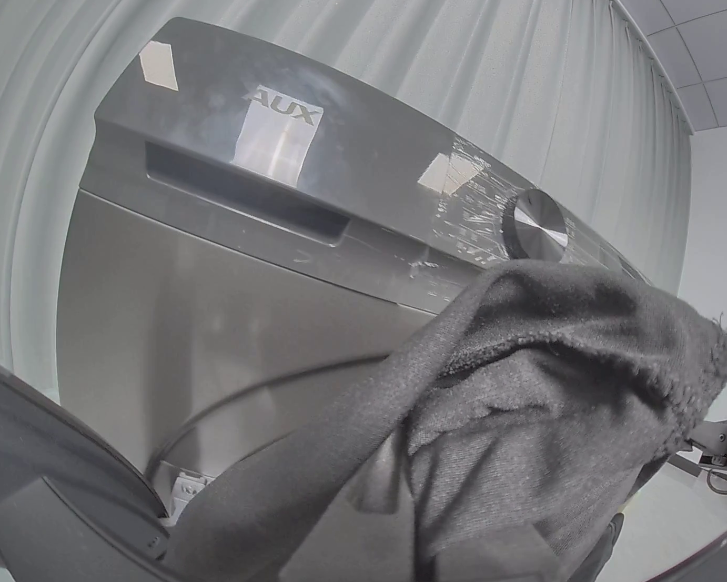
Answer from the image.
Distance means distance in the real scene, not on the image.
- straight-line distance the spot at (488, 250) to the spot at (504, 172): 7 centimeters
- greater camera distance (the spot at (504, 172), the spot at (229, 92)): the spot at (504, 172)
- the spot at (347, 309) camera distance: 16 centimeters
